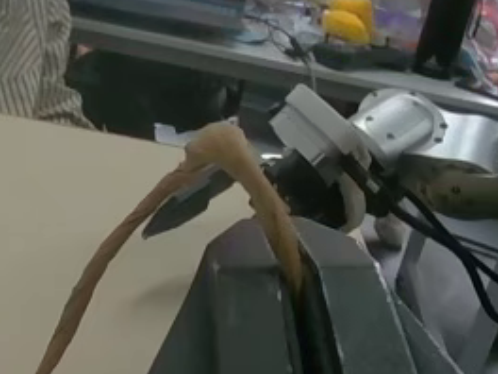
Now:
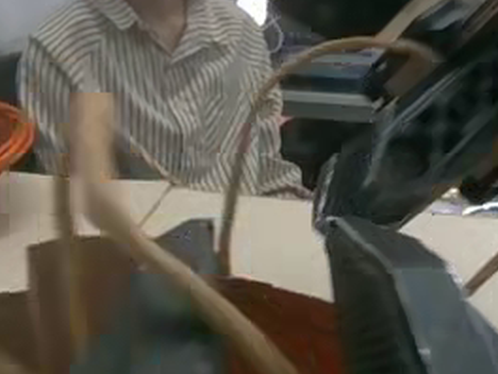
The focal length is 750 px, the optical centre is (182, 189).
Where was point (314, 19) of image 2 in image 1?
moved
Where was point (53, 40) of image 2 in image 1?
out of view
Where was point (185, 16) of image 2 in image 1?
out of view
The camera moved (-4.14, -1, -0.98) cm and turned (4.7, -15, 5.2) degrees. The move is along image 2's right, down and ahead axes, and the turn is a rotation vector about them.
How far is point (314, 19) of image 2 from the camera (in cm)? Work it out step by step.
Match in image 1: it moved, so can't triangulate
Estimated depth: about 26.9 cm
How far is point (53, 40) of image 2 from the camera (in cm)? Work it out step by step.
Match in image 1: out of view, so can't triangulate
Estimated depth: about 95.4 cm
